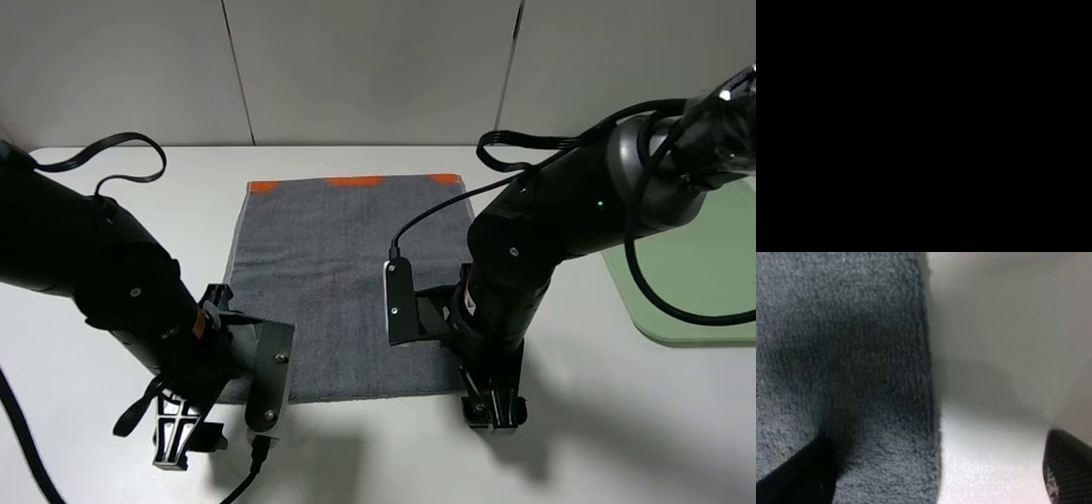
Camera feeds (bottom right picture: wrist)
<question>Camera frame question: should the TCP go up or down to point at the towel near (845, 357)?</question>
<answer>up</answer>
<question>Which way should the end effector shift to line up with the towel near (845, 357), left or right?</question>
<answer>left</answer>
